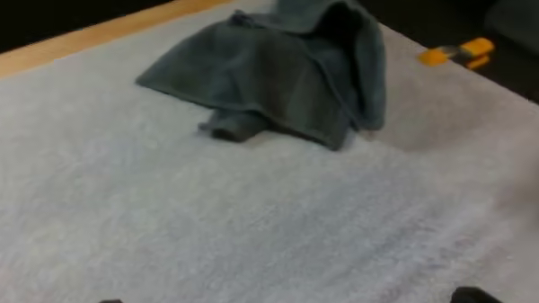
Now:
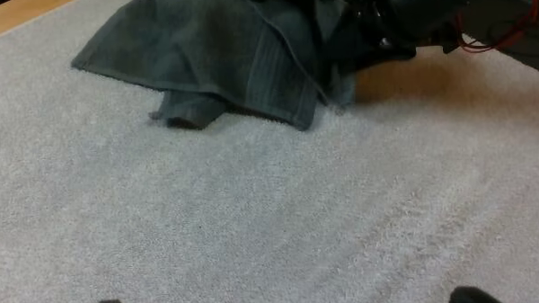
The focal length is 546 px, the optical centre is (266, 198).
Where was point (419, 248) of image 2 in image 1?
[430, 259]
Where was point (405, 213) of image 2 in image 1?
[421, 228]
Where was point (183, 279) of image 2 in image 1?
[211, 264]
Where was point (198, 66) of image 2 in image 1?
[244, 89]
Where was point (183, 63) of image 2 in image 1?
[232, 86]
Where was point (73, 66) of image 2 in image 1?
[136, 82]
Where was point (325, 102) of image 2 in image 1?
[357, 129]
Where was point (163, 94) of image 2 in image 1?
[212, 111]
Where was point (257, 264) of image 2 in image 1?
[278, 258]
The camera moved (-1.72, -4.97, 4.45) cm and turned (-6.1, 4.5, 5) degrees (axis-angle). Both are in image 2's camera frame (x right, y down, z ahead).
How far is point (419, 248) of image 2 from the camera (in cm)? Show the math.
Match in image 1: (430, 259)
Lens distortion: small
With the camera's turn undone = (430, 259) rotated by (6.1, -4.5, -5) degrees = (386, 188)
Parallax in y = 188 − 248 = -60 px
Pixels from centre = 188 − 198 = -10 px
Depth = (focal length × move down − pixels from centre × move ahead) / parallax = (546 × (-4.97) − (-10) × 4.45) / (-60) = (-2713.62 − (-44.5)) / (-60) = -2669.12 / (-60) = 44.5 cm
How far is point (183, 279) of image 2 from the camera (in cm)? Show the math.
Match in image 1: (211, 264)
Lens distortion: small
With the camera's turn undone = (211, 264) rotated by (6.1, -4.5, -5) degrees = (171, 212)
Parallax in y = 212 − 279 = -67 px
Pixels from centre = 212 − 198 = 14 px
Depth = (focal length × move down − pixels from centre × move ahead) / parallax = (546 × (-4.97) − 14 × 4.45) / (-67) = (-2713.62 − 62.3) / (-67) = -2775.92 / (-67) = 41.4 cm
